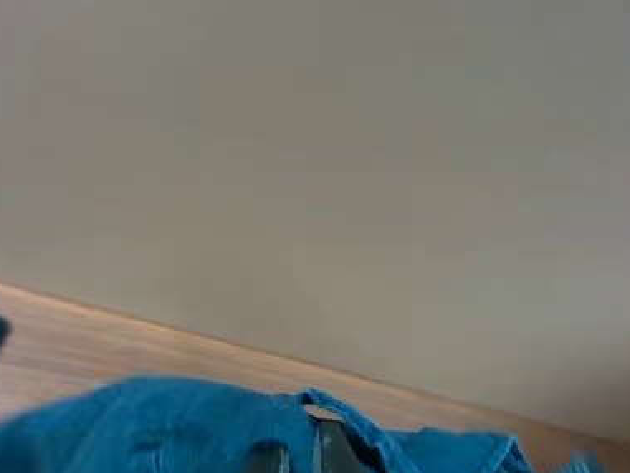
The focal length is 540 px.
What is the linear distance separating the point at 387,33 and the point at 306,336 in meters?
0.421

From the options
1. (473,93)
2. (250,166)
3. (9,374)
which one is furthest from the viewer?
(9,374)

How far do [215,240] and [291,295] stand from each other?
125 mm

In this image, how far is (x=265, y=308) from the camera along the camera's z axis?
0.671 m

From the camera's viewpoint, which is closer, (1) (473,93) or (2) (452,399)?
(1) (473,93)

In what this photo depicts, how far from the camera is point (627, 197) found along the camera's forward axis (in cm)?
55.2

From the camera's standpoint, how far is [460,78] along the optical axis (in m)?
0.451

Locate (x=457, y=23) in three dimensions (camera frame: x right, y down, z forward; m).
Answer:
(0.108, -0.162, 0.417)

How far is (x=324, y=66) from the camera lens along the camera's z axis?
0.441m

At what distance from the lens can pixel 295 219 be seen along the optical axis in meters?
0.565

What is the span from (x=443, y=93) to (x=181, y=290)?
0.375 metres

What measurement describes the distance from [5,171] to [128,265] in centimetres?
16.1

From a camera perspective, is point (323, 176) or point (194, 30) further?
point (323, 176)

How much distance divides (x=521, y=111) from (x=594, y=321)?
0.376 m

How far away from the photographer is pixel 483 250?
0.606m

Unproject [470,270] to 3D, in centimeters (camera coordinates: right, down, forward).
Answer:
(18.1, 4.0, 63.0)

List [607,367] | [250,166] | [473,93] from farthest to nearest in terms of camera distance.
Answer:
[607,367]
[250,166]
[473,93]

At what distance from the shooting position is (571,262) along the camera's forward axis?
24.58 inches

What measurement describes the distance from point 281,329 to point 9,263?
33.4 centimetres

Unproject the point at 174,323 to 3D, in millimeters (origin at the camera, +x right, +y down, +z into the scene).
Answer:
(-182, 113, 689)

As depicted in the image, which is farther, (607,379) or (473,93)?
(607,379)

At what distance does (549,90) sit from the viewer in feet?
1.511

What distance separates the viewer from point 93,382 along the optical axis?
1.967 feet
